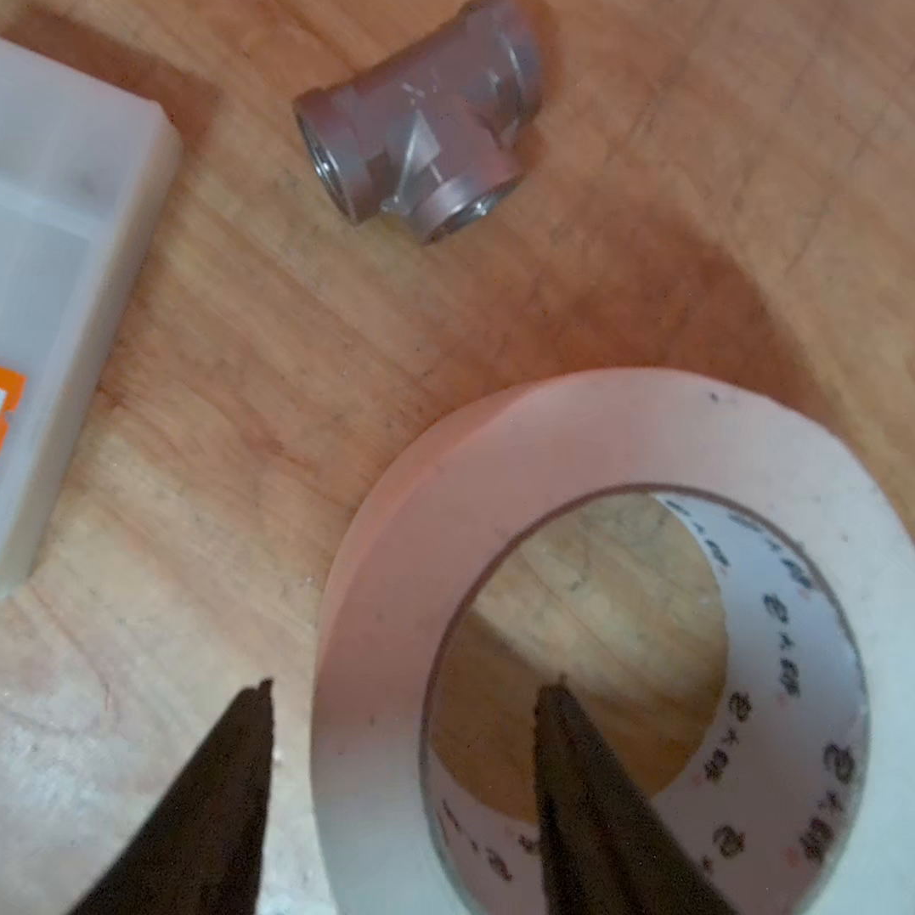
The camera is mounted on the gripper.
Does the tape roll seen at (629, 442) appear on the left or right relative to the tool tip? Right
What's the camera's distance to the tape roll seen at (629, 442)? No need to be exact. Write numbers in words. Ten centimetres
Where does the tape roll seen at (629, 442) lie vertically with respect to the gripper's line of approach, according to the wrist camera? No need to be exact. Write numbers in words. Up by four centimetres
